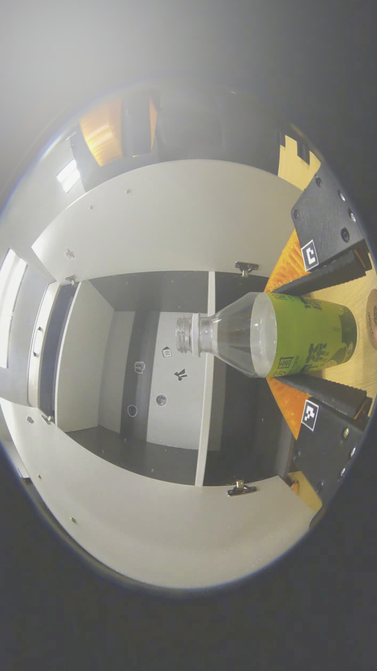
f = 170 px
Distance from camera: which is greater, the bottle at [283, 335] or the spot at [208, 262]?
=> The spot at [208, 262].
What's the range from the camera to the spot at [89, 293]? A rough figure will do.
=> Roughly 46 cm.
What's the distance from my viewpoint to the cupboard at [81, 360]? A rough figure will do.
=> Roughly 44 cm.
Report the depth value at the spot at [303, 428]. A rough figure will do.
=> Roughly 6 cm.
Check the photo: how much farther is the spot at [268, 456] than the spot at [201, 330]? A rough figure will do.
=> Roughly 19 cm.
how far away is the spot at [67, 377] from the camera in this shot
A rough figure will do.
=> Roughly 36 cm.
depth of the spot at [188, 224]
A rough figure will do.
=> Roughly 25 cm.
